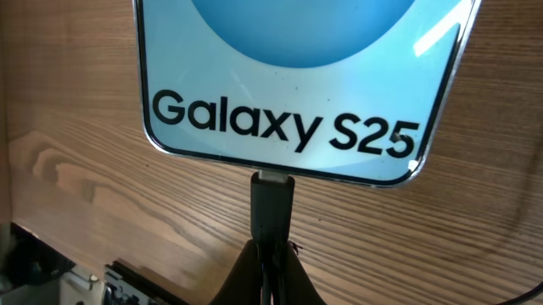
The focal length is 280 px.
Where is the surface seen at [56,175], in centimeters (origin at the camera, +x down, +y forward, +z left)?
(4.7, 52.9, 41.2)

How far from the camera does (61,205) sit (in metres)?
0.533

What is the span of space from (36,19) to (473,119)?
0.693m

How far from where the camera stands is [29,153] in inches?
22.60

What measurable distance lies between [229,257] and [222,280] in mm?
38

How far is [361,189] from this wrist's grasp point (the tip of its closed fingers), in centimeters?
18.7

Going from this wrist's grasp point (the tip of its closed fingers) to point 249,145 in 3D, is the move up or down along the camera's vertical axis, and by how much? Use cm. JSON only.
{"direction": "up", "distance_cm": 3.6}

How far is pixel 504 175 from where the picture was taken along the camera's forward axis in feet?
0.682

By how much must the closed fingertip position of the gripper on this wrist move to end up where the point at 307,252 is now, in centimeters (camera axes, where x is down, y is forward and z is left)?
(7.3, 19.9, -4.2)

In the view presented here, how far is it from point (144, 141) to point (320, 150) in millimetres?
384

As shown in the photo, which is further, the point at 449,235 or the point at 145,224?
the point at 145,224

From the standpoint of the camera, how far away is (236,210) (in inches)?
13.07

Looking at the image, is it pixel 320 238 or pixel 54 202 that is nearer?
pixel 320 238

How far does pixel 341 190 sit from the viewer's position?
26.9 cm

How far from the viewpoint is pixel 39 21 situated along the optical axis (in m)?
0.501

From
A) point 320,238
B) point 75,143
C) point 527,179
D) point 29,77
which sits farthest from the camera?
point 29,77

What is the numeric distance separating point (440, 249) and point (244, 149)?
0.241 metres

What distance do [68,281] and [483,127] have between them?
9.019 feet

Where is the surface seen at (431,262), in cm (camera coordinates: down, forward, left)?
(9.7, 23.8, -14.2)

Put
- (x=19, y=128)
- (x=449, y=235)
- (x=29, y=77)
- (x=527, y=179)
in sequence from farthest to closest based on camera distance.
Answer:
(x=19, y=128), (x=29, y=77), (x=449, y=235), (x=527, y=179)

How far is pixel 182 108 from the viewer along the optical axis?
6.7 cm

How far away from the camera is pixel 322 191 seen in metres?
0.278

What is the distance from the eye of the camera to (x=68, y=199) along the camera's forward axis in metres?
0.518

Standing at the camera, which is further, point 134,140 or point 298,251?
point 134,140

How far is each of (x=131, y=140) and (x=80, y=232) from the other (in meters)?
0.246

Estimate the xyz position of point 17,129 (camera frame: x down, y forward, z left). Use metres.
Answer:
(-0.048, 0.588, 0.542)

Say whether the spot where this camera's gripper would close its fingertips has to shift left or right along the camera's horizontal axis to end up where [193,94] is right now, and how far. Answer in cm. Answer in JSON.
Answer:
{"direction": "left", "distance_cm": 1.8}
